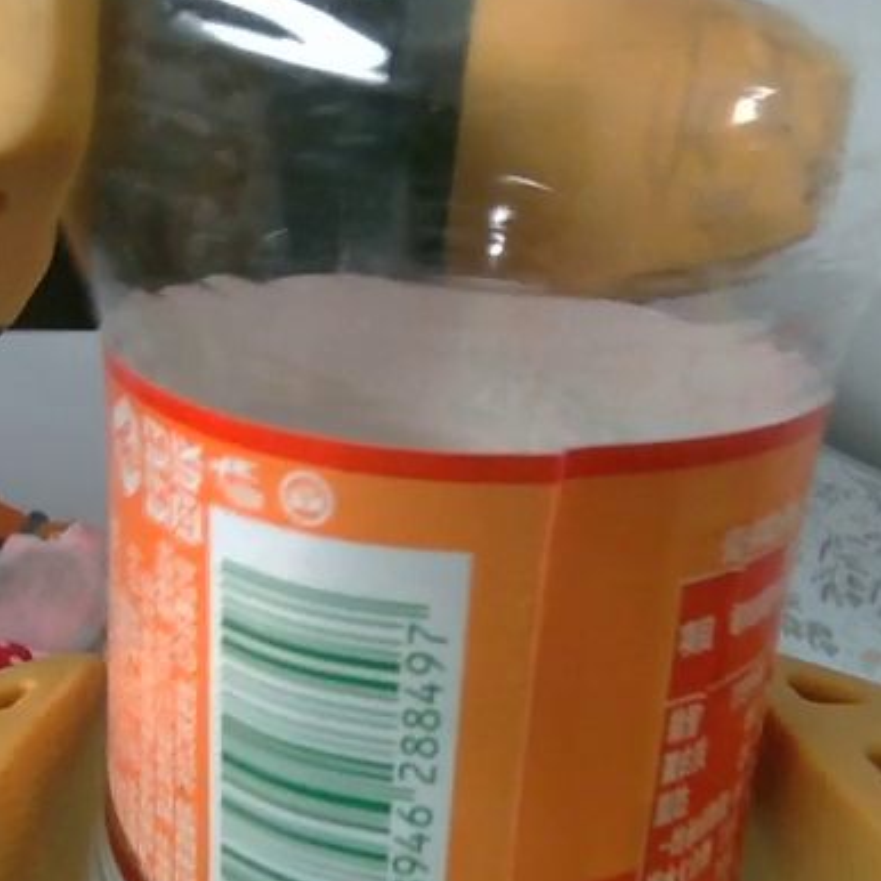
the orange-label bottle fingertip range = 4cm.
